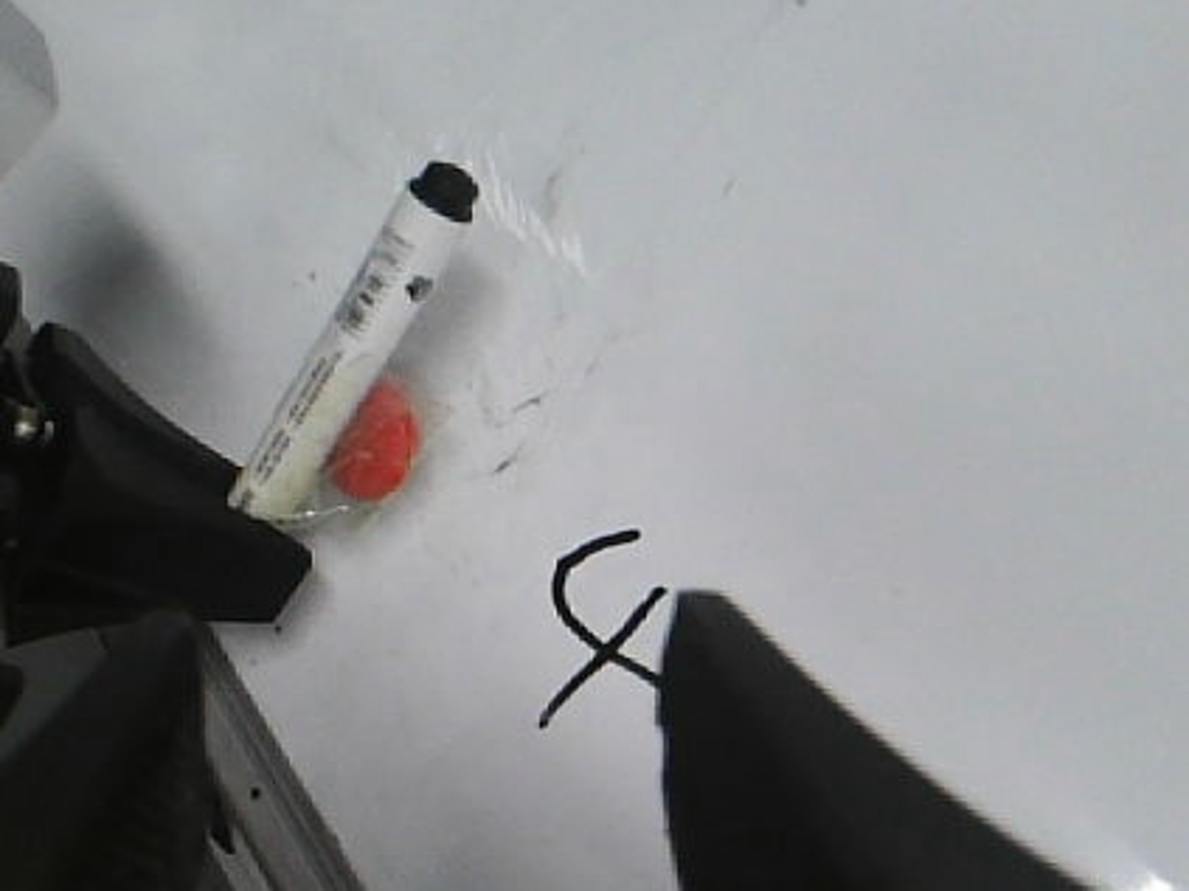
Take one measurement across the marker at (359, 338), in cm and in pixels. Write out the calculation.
Physical size ≈ 9.0 cm
Edges: (256, 516), (459, 169)
Size in pixels = √((459 − 256)² + (516 − 169)²) = 402 px
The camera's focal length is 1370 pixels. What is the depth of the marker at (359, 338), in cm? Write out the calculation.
Distance from the camera = focal length × physical size ÷ size in pixels = 1370 × 9.0 ÷ 402 = 30.7 cm
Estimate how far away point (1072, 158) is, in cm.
26.8
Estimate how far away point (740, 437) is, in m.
0.29
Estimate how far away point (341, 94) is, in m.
0.37
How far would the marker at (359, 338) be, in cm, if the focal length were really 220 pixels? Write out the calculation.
Distance from the camera = focal length × physical size ÷ size in pixels = 220 × 9.0 ÷ 402 = 4.9 cm
